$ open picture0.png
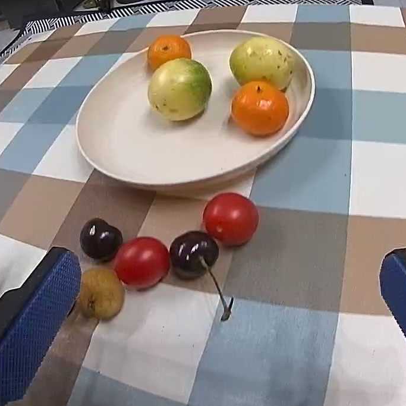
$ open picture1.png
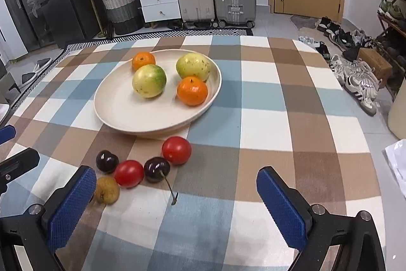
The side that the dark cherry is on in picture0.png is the left.
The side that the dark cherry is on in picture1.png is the left.
